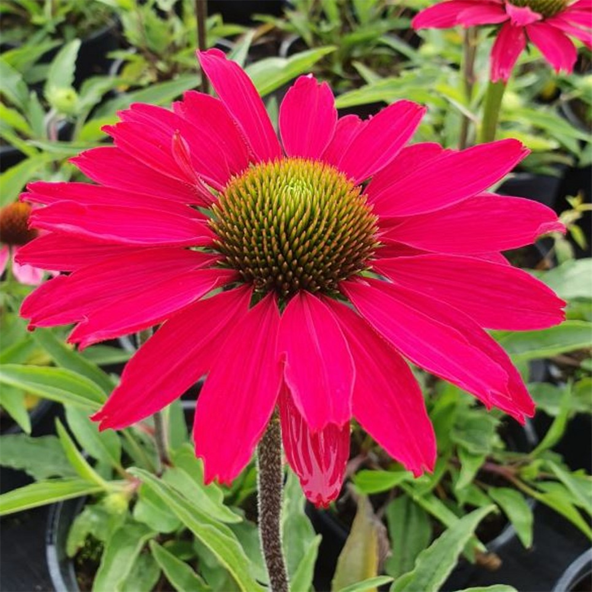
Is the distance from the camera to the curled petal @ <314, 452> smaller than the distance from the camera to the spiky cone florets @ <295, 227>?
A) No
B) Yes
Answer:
B
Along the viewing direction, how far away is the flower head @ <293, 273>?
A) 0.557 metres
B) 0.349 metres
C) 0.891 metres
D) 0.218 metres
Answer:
D
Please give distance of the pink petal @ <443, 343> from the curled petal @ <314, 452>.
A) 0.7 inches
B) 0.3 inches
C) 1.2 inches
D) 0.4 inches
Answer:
C
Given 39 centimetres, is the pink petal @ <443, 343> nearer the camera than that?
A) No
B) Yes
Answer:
B
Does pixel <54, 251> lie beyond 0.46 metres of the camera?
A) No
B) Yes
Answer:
A
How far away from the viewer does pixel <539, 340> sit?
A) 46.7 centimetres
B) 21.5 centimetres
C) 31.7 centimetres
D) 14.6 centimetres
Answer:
C
